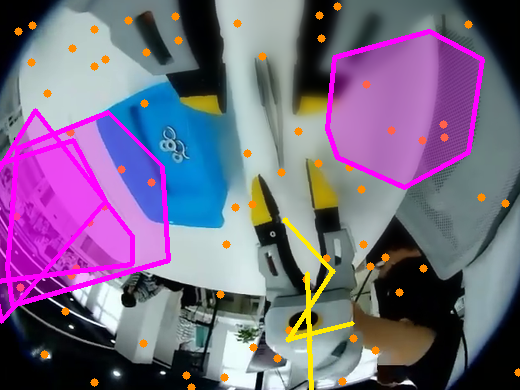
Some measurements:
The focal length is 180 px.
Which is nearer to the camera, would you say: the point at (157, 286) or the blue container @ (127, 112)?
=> the blue container @ (127, 112)
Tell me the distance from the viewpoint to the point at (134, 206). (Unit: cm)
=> 29.2 cm
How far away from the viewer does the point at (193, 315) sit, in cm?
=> 151.8 cm
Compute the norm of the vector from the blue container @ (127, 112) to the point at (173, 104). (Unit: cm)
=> 6.7 cm
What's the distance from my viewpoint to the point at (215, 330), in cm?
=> 299.1 cm
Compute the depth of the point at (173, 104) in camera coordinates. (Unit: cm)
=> 15.0 cm
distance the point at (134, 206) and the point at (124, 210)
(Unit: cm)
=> 5.7 cm
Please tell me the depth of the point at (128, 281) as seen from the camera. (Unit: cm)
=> 136.9 cm
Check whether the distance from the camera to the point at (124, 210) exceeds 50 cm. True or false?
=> false
